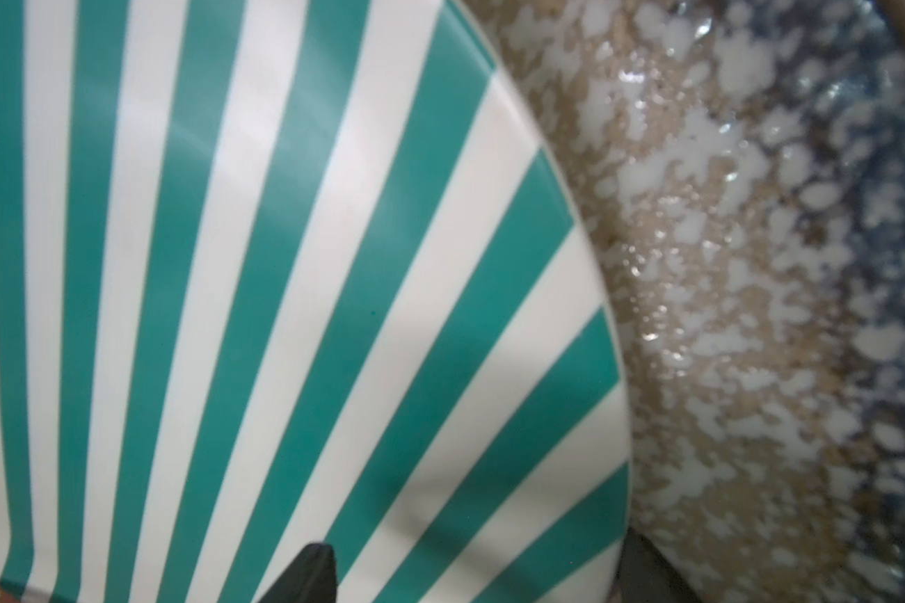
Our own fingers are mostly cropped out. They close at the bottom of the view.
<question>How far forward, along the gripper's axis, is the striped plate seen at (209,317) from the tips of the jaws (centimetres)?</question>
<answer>I'd say 3cm.</answer>
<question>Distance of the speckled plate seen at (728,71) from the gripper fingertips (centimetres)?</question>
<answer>About 9cm straight-line.</answer>
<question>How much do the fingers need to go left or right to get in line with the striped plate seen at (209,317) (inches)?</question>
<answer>Maybe 2in left.</answer>
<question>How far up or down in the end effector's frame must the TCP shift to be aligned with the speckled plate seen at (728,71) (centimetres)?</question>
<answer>It's 9cm up.</answer>
